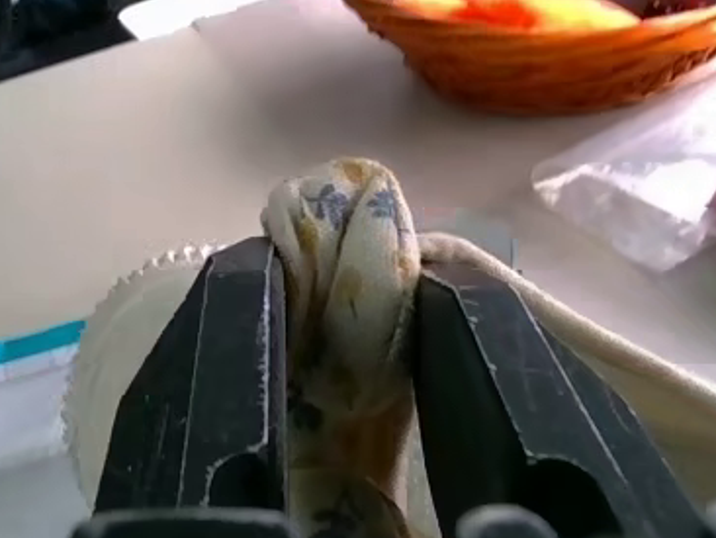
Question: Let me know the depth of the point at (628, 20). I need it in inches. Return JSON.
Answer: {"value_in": 16.7}

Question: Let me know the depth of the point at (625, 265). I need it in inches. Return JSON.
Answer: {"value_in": 14.1}

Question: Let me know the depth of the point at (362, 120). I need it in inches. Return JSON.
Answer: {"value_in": 19.0}

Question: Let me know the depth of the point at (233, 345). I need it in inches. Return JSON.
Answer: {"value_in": 2.8}

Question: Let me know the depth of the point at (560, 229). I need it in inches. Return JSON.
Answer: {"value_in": 14.9}

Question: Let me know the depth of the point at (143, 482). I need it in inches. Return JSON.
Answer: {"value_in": 2.6}

